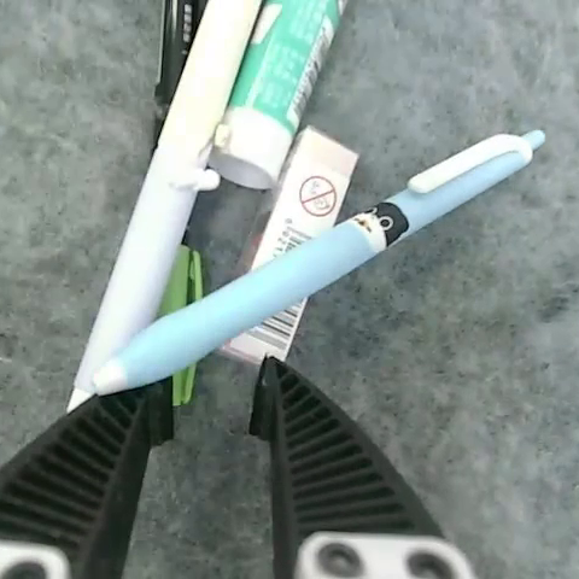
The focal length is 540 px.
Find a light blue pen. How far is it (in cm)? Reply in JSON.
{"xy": [303, 273], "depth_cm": 11.8}
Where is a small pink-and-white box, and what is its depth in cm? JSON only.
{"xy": [300, 237], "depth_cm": 12.7}
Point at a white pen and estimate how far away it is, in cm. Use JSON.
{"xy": [169, 192], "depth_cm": 11.7}
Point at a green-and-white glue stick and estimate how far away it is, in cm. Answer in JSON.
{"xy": [285, 74], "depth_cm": 12.5}
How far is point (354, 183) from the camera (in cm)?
14.7
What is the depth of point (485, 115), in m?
0.155
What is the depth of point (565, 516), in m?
0.147
